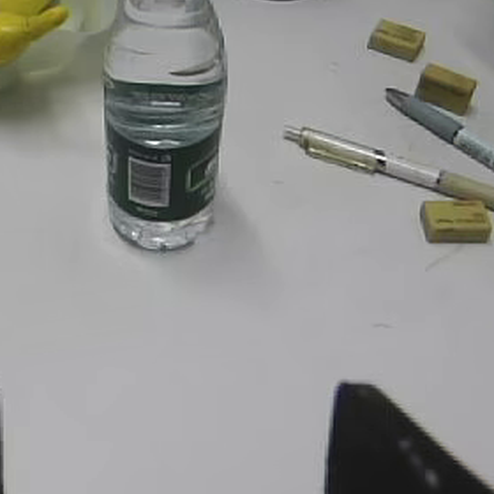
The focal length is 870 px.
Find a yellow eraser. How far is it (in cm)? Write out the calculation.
Pixel: (447, 221)
Endpoints: (422, 222), (491, 222)
Size in pixels = 491 - 422 = 69 px
True size ≈ 3.6 cm
Depth = focal length * true size / size in pixels = 870 * 3.6 / 69 = 45.4 cm
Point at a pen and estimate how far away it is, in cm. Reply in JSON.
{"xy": [321, 145], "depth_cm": 51.1}
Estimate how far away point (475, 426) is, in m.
0.397
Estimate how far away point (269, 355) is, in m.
0.421
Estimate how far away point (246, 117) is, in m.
0.539
